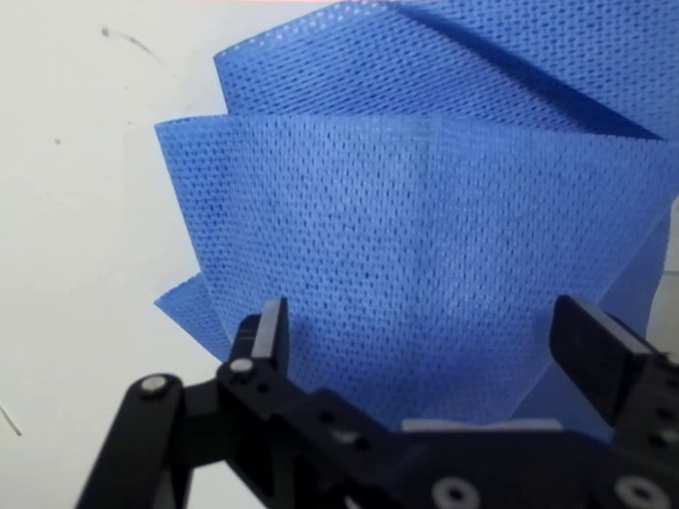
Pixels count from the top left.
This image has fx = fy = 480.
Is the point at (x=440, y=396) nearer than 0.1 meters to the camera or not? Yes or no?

no

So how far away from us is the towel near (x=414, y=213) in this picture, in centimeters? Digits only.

17.9

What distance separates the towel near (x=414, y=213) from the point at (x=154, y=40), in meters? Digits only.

0.124

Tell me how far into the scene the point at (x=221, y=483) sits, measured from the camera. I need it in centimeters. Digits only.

35.8

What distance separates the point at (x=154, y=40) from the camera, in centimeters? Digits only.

19.1

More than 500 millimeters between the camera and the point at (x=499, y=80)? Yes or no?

no

